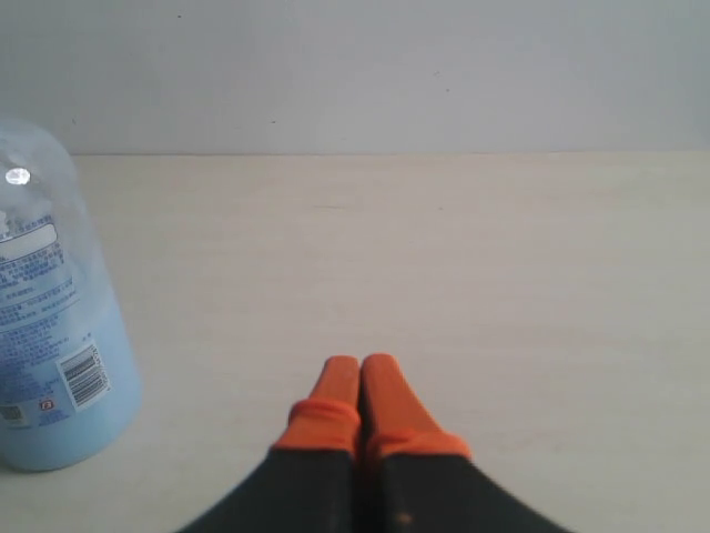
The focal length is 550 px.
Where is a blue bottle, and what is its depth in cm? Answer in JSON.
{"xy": [50, 322], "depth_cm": 26.6}
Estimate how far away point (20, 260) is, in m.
0.244
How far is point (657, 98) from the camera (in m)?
0.646
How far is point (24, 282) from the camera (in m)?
0.250
